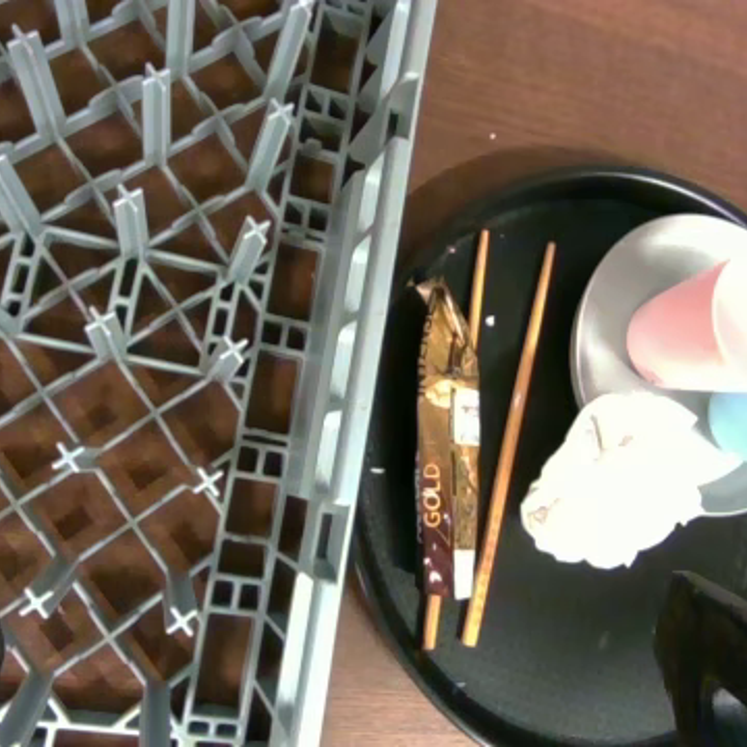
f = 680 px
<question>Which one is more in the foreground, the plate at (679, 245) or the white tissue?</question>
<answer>The white tissue.</answer>
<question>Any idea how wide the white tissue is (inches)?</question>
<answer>3.0 in.</answer>
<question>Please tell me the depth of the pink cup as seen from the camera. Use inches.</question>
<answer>13.3 in.</answer>
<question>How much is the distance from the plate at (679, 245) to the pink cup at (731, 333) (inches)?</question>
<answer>4.1 in.</answer>
